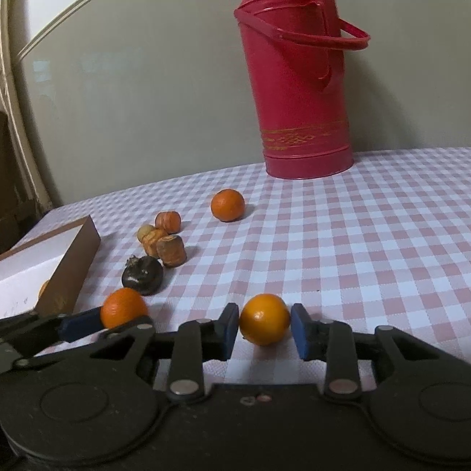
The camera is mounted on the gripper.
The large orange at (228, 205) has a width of 4cm.
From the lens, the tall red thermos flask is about 30cm away.
